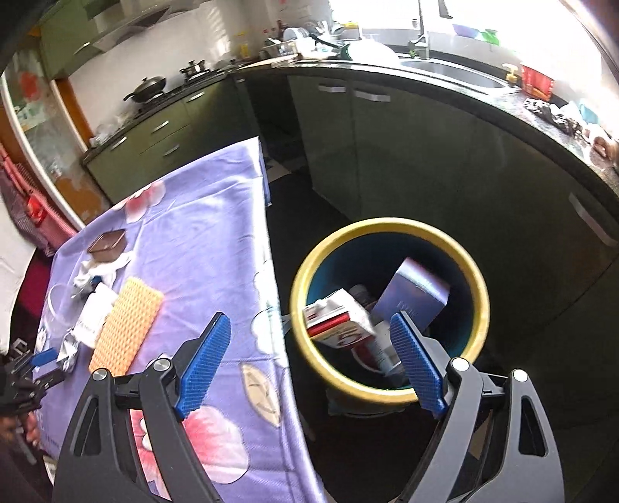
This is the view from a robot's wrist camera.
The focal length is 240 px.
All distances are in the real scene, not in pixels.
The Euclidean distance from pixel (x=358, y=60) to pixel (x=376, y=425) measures 49 inches.
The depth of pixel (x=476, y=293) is 9 inches.
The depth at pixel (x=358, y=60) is 24 inches.
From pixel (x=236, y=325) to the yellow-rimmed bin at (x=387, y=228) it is 9 inches.
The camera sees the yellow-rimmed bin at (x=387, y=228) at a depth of 12 inches.
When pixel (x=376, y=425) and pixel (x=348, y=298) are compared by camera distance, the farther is pixel (x=376, y=425).
